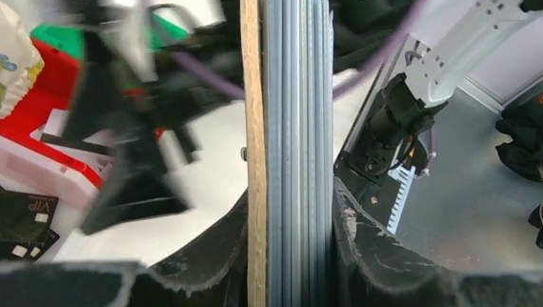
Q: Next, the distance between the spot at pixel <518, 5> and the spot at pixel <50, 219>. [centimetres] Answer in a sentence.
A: Measured in 3D, the distance from the spot at pixel <518, 5> to the spot at pixel <50, 219> is 54.9 cm.
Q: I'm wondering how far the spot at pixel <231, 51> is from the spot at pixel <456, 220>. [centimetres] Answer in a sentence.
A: As the crow flies, the spot at pixel <456, 220> to the spot at pixel <231, 51> is 56.0 cm.
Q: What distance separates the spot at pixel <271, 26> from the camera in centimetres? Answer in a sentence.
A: The distance between the lens and the spot at pixel <271, 26> is 9.3 cm.
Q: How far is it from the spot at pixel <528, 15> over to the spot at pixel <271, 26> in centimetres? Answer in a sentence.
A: A string stretched from the spot at pixel <528, 15> to the spot at pixel <271, 26> would measure 42.6 cm.
